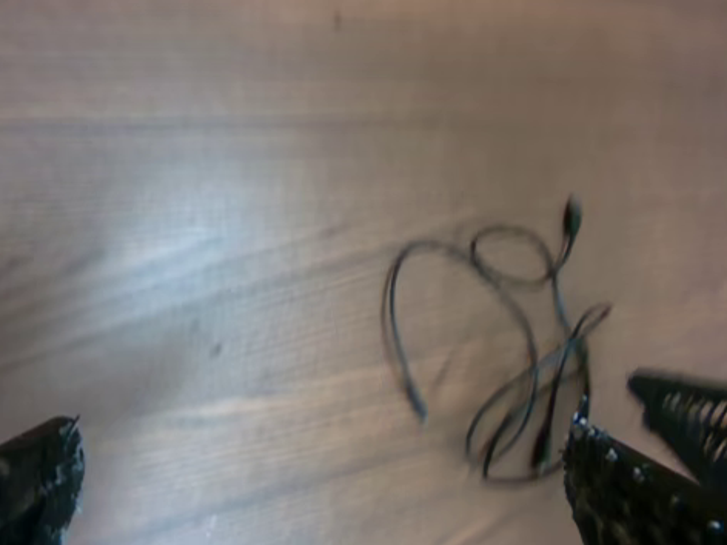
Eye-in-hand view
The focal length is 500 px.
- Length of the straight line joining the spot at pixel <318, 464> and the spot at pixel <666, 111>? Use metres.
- 0.588 m
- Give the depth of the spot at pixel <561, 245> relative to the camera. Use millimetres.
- 536 mm
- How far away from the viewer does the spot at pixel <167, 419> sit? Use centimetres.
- 34.4 cm
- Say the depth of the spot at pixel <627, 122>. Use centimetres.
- 60.0 cm
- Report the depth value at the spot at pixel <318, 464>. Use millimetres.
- 396 mm
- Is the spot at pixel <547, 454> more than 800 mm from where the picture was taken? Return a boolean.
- False
